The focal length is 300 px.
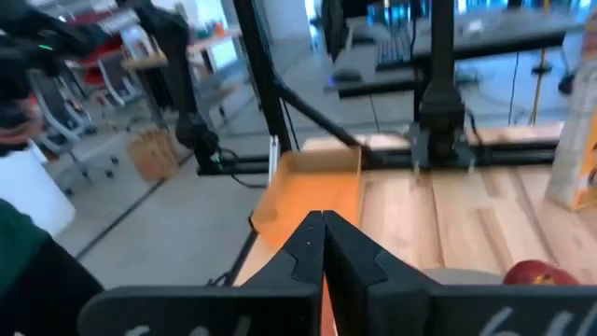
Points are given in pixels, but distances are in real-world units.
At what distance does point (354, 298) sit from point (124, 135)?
15.757 feet

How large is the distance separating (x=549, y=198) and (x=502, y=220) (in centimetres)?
10.1

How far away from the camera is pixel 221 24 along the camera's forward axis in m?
3.463

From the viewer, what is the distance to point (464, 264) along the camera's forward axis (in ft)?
1.482

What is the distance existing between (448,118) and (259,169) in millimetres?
463

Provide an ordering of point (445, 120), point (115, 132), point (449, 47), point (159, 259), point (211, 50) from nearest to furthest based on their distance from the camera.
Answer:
point (449, 47)
point (445, 120)
point (159, 259)
point (211, 50)
point (115, 132)

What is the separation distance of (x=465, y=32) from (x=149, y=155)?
260.5 cm

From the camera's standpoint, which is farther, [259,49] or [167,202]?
[167,202]

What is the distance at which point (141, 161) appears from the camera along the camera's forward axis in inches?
109.99

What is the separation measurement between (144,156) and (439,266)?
9.290 ft

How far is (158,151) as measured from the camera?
2745 mm

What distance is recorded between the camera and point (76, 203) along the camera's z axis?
9.203ft

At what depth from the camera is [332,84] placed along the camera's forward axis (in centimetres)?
114.9

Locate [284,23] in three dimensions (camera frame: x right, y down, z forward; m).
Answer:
(-0.225, -2.711, 5.589)

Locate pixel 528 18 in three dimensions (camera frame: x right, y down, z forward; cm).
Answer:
(82.0, -53.6, 105.8)

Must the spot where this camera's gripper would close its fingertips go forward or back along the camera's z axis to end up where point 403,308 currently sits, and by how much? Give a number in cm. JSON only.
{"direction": "back", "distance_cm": 6.2}

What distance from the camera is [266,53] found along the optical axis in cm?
63.2

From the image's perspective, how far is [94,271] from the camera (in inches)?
75.75

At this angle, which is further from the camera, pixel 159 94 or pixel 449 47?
pixel 159 94

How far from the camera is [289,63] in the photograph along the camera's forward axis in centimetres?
515.3

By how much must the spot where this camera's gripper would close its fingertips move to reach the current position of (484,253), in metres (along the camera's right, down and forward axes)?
(0.279, 0.109, 0.352)

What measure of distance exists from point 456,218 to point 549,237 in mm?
129

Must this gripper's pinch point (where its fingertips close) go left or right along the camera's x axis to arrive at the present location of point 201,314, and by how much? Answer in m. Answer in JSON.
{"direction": "left", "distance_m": 0.022}

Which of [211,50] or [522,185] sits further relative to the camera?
[211,50]

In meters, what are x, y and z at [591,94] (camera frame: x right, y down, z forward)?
(0.396, -0.101, 0.402)

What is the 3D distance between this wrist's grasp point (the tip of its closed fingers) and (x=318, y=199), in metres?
0.555

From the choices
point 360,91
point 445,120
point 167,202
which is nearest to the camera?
point 445,120
